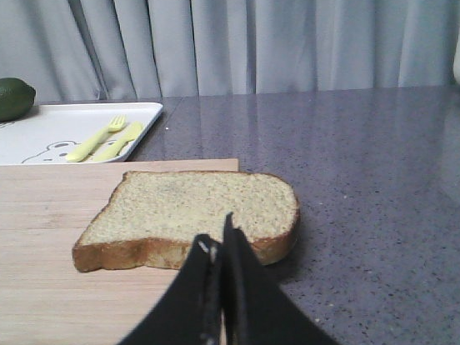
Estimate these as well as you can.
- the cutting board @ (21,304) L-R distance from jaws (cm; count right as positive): -11
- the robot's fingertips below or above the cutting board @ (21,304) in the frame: above
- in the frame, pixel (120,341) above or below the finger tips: below
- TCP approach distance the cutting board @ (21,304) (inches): 4
